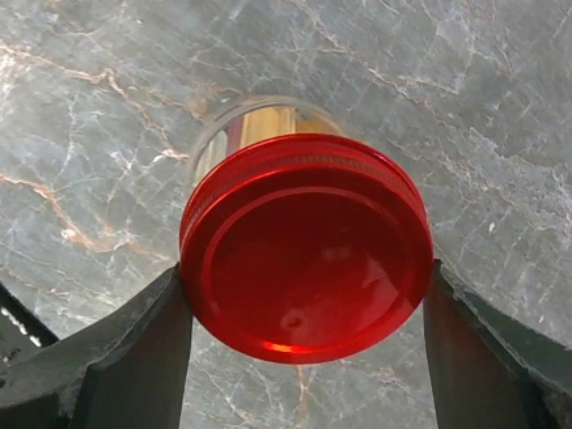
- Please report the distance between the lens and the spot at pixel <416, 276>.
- ~13.9 centimeters
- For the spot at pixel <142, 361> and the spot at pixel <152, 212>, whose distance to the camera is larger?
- the spot at pixel <152, 212>
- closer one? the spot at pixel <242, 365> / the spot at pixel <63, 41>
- the spot at pixel <63, 41>
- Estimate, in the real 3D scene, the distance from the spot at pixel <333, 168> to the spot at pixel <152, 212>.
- ~19.3 centimeters
